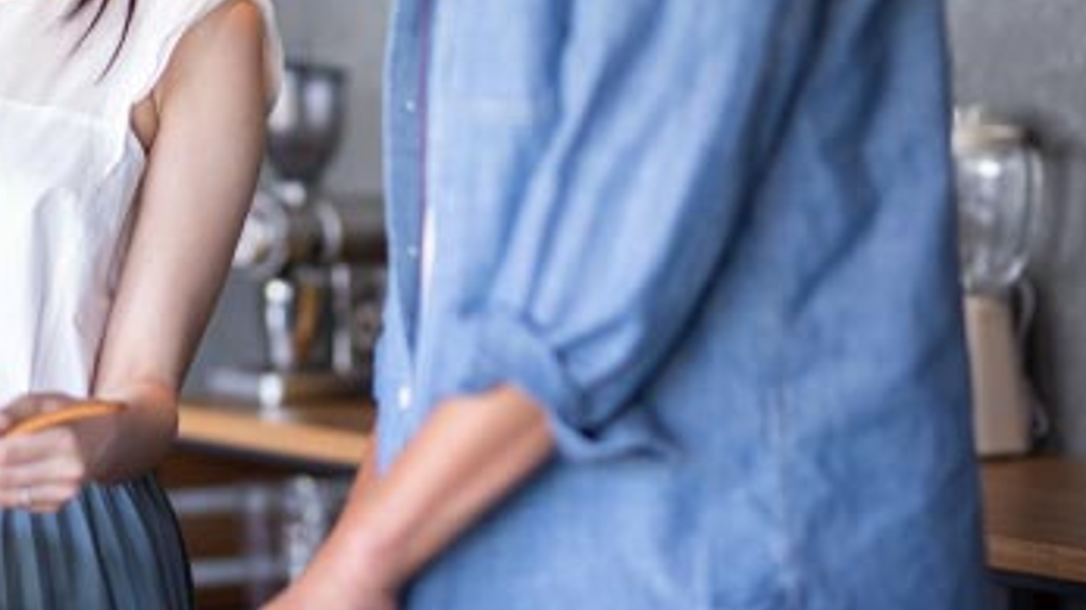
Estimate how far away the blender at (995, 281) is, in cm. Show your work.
Endpoints: (997, 113), (1019, 456)
Real size ≈ 37.8 cm
Apparent size = √((1019 − 997)² + (456 − 113)²) = 344 px
Focal length ≈ 3250 px
Depth = focal length × real size / apparent size = 3250 × 37.8 / 344 = 357.1 cm
